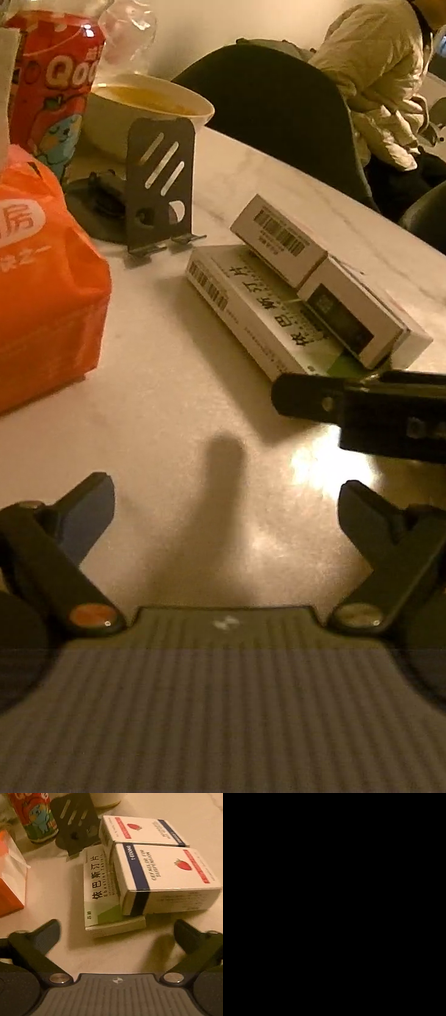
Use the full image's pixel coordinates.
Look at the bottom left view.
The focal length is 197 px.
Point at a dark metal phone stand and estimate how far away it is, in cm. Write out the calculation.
Position in the image: (76, 820)
Edges: (58, 829), (97, 814)
Apparent size = sqrt((97 - 58)^2 + (829 - 814)^2) = 42 px
True size ≈ 5.7 cm
Distance from the camera = focal length * true size / apparent size = 197 * 5.7 / 42 = 26.7 cm
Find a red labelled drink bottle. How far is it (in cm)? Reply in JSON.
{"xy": [29, 805], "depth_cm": 25.1}
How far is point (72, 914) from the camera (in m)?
0.20
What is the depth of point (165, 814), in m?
0.30
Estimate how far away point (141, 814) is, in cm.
31.0
